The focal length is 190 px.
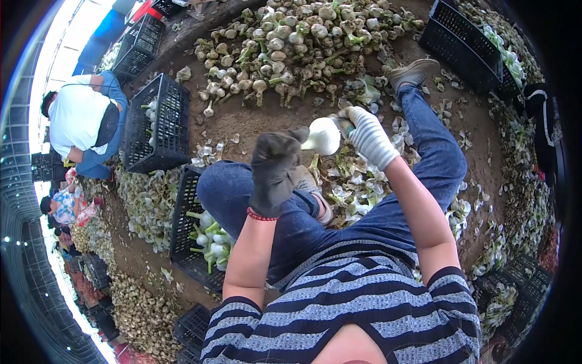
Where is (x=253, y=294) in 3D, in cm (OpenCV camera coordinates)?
(-6.2, 21.9, 32.9)

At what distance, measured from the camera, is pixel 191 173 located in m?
0.643

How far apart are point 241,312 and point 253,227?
0.159m

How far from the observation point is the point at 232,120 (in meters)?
0.826

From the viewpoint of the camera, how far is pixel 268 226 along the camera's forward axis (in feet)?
1.138

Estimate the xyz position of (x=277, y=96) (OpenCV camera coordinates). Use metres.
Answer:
(-0.026, -0.405, 0.768)

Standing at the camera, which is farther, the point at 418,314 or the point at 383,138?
the point at 383,138

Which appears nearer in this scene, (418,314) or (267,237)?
(418,314)

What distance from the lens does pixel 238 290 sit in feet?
1.073

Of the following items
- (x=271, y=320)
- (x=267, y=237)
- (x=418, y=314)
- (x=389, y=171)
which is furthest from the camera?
(x=267, y=237)

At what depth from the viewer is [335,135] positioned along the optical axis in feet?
0.978

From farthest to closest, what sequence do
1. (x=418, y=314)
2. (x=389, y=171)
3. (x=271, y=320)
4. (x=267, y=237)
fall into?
(x=267, y=237), (x=389, y=171), (x=271, y=320), (x=418, y=314)

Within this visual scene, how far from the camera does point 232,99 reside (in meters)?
0.816

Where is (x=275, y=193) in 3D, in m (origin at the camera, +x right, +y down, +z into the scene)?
(-0.013, 0.011, 0.304)

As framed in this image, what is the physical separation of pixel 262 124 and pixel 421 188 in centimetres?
67.2

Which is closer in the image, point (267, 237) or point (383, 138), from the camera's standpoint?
point (383, 138)

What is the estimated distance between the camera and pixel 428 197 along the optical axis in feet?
0.853

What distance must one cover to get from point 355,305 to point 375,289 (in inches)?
1.44

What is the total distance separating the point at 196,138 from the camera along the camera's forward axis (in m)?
0.871

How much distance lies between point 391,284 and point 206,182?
0.399 m

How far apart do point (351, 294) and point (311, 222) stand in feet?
0.814

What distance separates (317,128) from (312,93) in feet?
1.697

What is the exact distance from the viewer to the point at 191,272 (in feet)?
2.178
